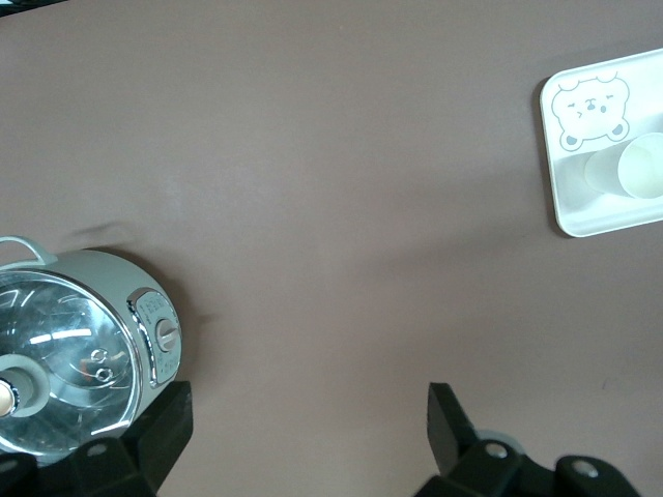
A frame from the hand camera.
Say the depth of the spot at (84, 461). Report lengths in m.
approx. 0.10 metres
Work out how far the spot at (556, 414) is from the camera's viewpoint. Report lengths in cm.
approx. 59 centimetres
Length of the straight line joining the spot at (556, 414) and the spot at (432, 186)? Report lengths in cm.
approx. 39 centimetres
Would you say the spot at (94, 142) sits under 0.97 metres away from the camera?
yes
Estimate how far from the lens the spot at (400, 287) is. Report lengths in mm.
approx. 568 millimetres
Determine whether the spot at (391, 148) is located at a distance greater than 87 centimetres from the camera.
no
